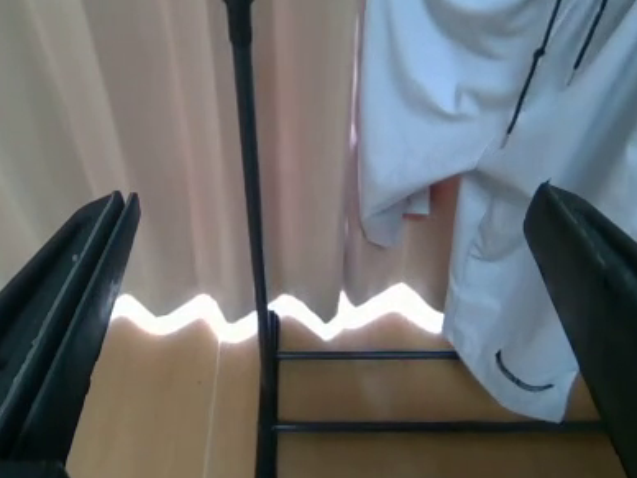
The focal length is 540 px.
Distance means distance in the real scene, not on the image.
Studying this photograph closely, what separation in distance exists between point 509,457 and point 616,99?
0.784m

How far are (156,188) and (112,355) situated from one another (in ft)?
1.460

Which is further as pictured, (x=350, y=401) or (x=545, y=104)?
(x=350, y=401)

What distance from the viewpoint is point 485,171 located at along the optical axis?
0.703 metres

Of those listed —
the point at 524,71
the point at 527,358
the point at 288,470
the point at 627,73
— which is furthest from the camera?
the point at 288,470

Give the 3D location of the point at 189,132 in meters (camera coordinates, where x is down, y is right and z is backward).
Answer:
(-0.195, -0.240, -0.962)

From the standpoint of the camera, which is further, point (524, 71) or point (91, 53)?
point (91, 53)

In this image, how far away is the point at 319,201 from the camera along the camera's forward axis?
1.044m

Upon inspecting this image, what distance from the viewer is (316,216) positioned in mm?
1071

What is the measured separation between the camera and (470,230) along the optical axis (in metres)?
0.828

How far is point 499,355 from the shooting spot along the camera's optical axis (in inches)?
33.36

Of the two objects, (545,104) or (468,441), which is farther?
(468,441)

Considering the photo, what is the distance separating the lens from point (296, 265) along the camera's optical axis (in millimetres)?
1209

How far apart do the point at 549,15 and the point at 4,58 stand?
0.813m

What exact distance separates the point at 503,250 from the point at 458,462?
49.1 centimetres

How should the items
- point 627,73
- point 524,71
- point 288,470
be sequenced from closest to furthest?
point 627,73, point 524,71, point 288,470

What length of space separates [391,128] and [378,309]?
0.600 metres

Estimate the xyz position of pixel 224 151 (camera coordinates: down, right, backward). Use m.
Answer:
(-0.156, -0.174, -0.947)

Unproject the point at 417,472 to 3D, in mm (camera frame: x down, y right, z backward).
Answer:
(444, 184, -1039)

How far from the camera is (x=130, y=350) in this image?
4.039 feet

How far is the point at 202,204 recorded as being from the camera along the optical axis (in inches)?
42.29

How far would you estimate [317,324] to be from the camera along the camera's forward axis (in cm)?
127.3

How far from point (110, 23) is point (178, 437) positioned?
0.792 metres
